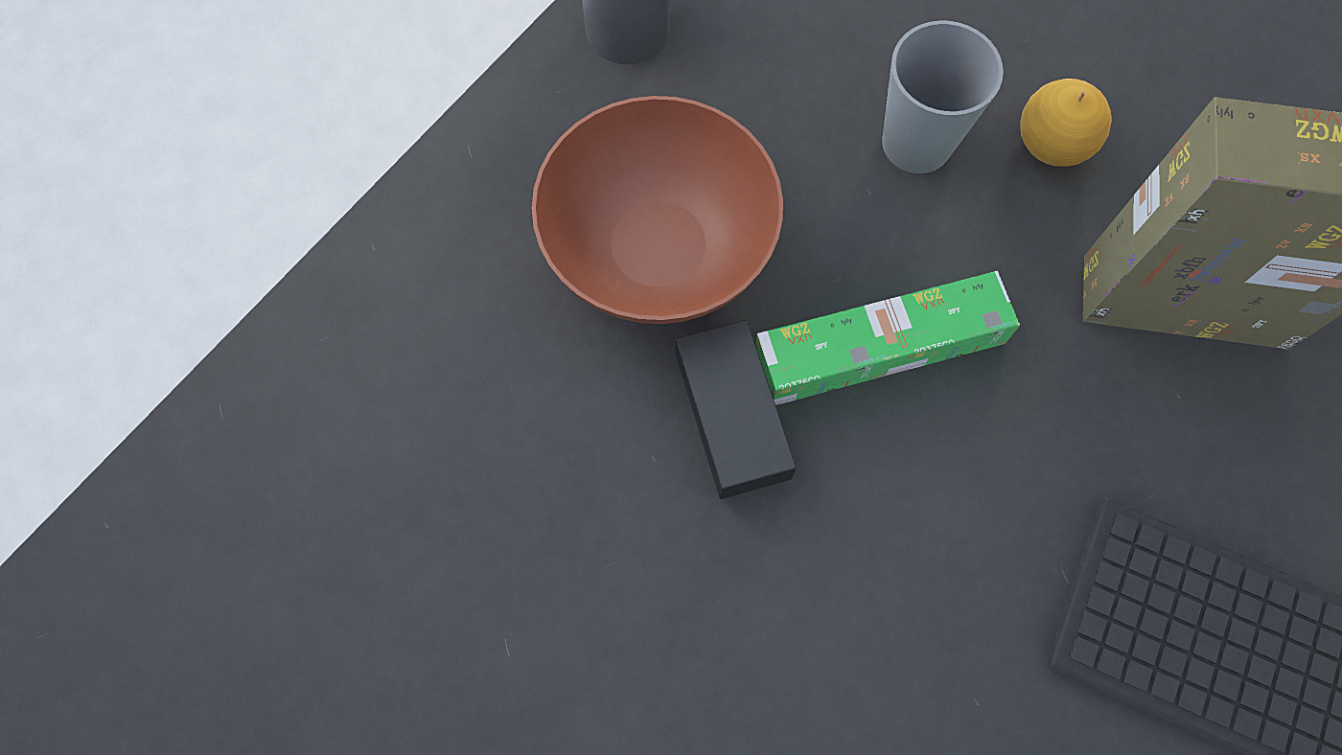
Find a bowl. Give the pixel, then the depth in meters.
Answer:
[658, 209], 0.882 meters

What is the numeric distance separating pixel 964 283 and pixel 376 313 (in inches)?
17.74

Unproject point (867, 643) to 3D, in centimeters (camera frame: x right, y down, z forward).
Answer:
(13.8, 18.7, 77.3)

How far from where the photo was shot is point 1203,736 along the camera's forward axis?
74.8cm

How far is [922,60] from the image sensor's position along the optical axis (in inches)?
33.66

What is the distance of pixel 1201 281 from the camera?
765mm

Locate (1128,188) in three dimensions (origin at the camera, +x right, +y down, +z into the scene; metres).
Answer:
(0.372, -0.154, 0.894)

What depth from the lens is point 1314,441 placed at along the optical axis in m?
0.823

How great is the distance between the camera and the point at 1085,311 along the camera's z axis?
850mm

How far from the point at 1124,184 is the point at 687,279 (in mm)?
367

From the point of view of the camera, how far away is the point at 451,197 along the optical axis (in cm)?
88.9

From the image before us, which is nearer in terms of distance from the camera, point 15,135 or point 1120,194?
point 1120,194

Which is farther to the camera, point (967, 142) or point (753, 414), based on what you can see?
point (967, 142)

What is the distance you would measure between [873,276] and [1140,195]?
20.1 centimetres

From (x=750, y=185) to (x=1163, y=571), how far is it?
411 millimetres

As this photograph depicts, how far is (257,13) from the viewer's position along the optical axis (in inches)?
82.06

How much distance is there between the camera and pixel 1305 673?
75.4 centimetres

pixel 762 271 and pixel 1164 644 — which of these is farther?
pixel 762 271
